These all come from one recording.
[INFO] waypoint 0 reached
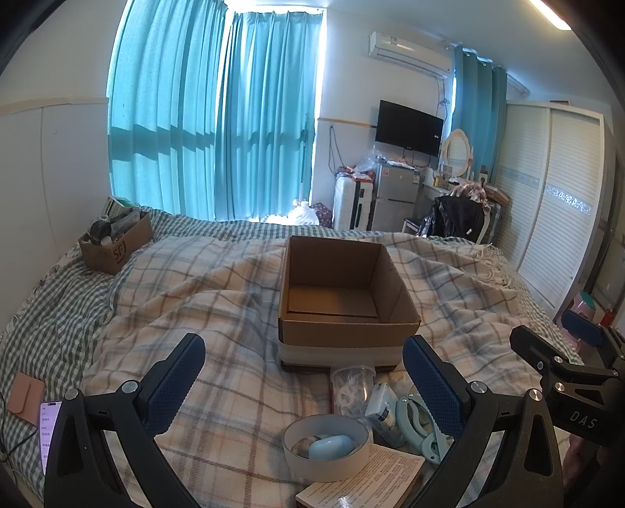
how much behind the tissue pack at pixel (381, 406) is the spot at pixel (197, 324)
106 mm.
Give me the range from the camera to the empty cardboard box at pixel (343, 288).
512 mm.
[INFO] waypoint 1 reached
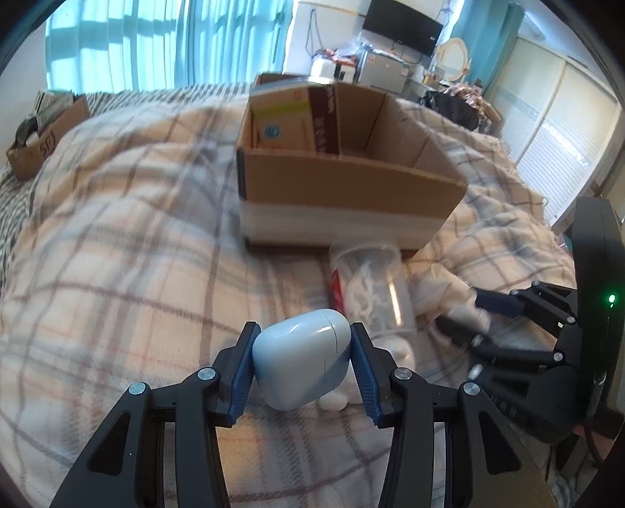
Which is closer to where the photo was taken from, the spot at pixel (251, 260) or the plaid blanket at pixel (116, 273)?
The plaid blanket at pixel (116, 273).
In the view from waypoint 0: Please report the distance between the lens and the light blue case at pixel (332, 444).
195 mm.
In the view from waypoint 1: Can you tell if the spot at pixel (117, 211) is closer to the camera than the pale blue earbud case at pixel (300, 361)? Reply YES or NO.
NO.
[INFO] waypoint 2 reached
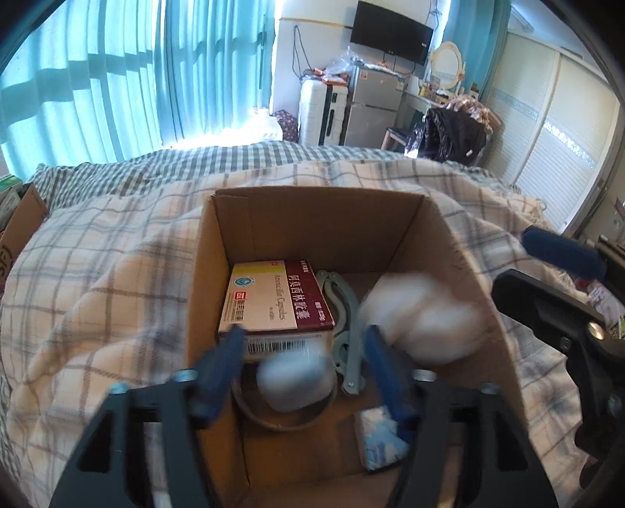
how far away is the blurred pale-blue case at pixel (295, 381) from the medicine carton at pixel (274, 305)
57 mm.
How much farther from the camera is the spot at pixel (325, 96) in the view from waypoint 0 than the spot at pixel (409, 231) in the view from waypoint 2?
1616 mm.
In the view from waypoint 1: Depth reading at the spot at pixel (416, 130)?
224 mm.
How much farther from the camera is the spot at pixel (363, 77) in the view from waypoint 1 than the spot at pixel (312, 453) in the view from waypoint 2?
1214 mm.
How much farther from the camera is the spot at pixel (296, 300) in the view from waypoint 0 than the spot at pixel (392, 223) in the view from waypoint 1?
281 mm.
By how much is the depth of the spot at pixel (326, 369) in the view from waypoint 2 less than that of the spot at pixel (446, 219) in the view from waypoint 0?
1159 mm.
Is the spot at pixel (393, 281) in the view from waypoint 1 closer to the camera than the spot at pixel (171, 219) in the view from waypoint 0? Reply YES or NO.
YES.
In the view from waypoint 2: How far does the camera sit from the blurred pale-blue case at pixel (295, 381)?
143 mm.
